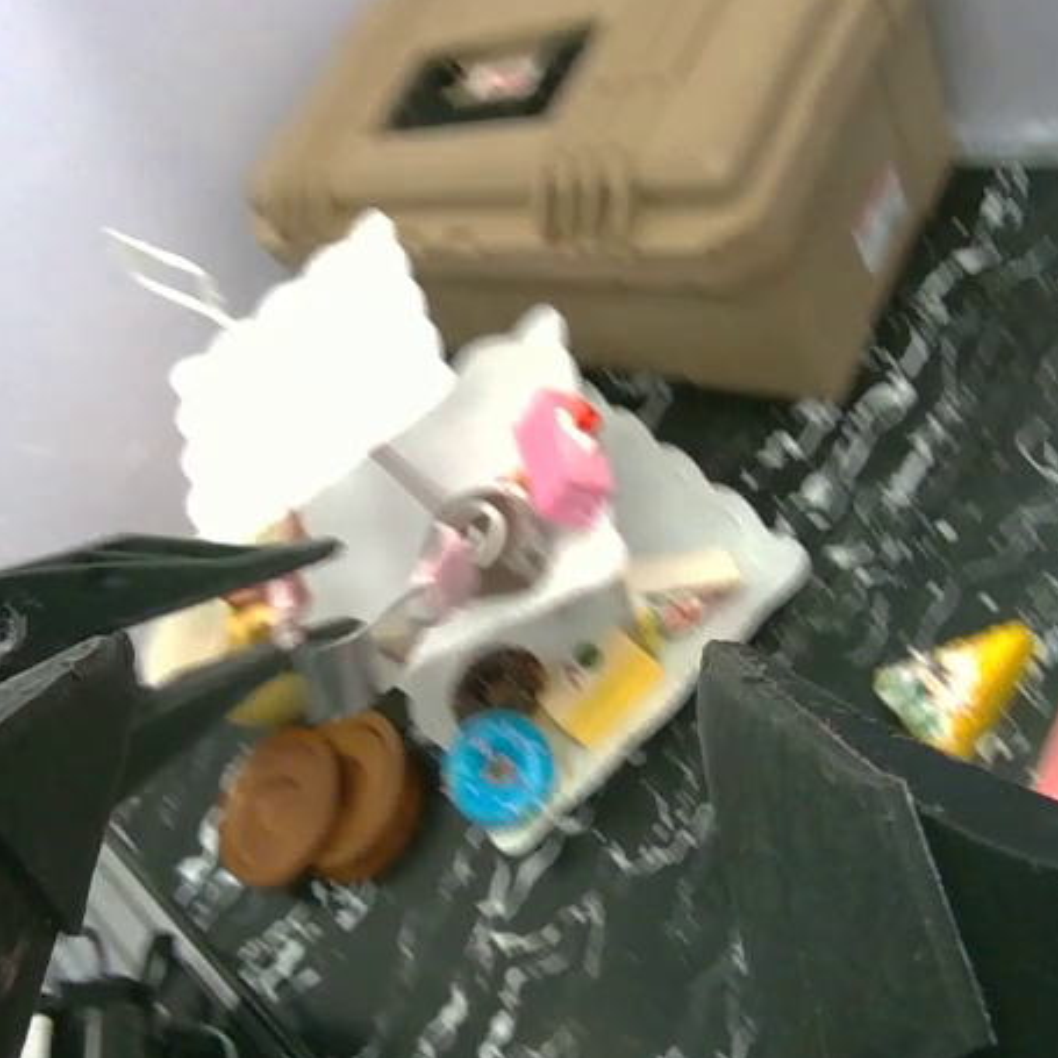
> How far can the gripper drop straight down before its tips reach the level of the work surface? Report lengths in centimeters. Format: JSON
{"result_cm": 41.1}
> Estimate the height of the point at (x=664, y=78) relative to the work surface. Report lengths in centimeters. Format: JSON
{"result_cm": 21.6}
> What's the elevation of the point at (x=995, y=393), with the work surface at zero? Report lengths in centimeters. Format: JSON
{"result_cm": 0.0}
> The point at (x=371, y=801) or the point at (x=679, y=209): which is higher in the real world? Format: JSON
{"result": "point at (x=679, y=209)"}
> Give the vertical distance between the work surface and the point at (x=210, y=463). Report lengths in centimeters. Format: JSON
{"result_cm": 26.1}
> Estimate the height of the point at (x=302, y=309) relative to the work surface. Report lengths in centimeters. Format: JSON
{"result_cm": 26.1}
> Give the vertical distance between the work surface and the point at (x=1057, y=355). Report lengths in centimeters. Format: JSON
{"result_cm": 0.0}
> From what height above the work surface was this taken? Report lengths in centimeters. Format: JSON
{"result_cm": 51.7}
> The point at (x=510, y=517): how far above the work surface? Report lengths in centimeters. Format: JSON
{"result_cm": 16.3}
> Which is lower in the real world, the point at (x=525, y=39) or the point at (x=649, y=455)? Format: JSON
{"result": "point at (x=649, y=455)"}
